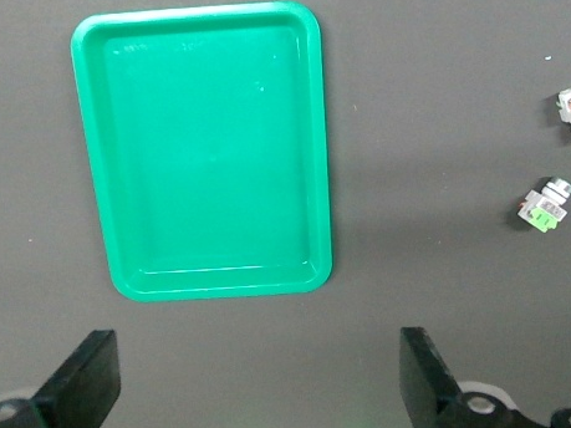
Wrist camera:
Question: Any idea how wide the green tray is? In cm, please. Roughly is fine. Say it as you would aloud.
Answer: Twenty-six centimetres

